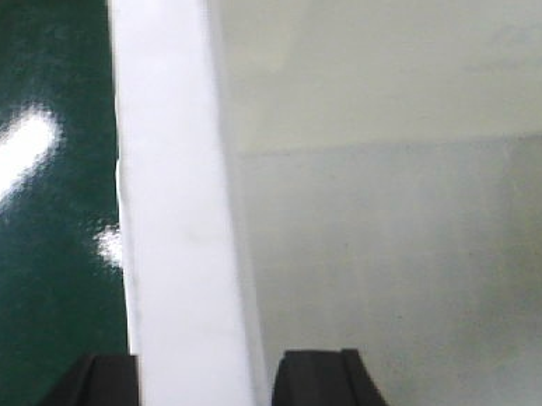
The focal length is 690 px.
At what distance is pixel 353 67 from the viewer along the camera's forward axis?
0.872 feet

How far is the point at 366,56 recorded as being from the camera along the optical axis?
25.8 cm

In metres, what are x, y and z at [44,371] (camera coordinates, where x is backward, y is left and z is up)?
(-0.379, 0.127, -0.095)

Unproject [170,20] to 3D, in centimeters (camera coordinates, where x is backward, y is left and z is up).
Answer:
(-10.9, 1.6, 2.9)

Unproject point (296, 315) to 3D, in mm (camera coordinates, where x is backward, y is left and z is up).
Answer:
(-327, -12, -53)

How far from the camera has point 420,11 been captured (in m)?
0.231

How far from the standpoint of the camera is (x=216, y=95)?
10.5 cm

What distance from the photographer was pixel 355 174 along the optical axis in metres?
0.351

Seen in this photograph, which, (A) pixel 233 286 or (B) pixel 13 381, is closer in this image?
(A) pixel 233 286

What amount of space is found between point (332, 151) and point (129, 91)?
0.253 meters

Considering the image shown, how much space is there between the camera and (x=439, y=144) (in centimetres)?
36.2

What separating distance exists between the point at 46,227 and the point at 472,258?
0.245m

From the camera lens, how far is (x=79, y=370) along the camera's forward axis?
0.097m

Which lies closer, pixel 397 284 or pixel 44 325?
pixel 397 284

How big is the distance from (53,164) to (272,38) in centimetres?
24.7

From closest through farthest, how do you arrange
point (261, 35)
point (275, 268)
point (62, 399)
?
1. point (62, 399)
2. point (261, 35)
3. point (275, 268)

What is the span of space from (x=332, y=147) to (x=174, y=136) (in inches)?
9.97

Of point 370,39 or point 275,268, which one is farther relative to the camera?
point 275,268

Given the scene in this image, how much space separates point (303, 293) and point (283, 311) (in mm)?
13

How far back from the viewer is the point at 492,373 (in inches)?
13.26

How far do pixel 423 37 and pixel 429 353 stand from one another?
156 mm

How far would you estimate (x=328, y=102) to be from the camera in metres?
0.296

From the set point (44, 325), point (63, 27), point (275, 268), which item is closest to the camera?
point (275, 268)
